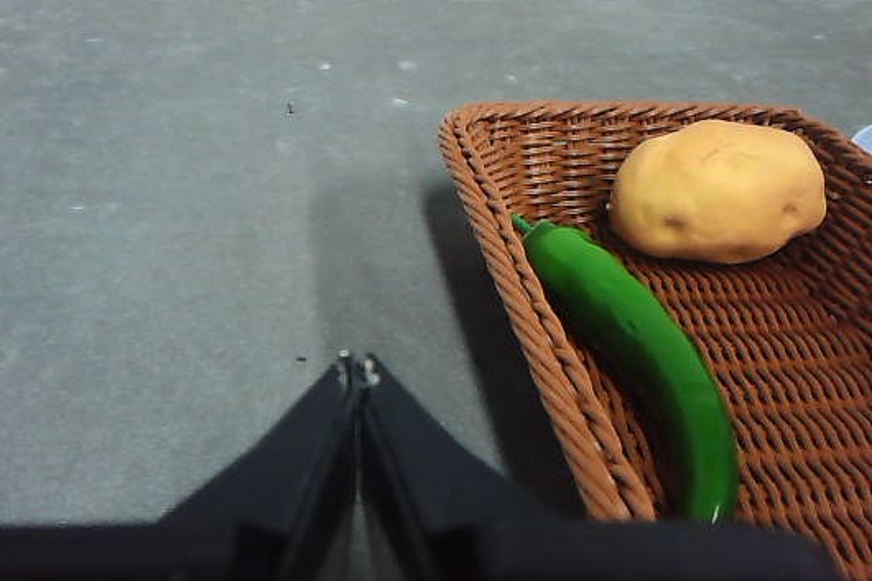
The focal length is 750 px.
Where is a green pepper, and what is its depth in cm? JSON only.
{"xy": [634, 349], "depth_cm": 26.5}
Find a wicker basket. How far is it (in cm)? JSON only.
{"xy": [560, 377], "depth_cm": 21.1}
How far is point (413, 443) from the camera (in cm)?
9.6
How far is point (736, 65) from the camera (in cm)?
61.4
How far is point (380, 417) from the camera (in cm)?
10.4
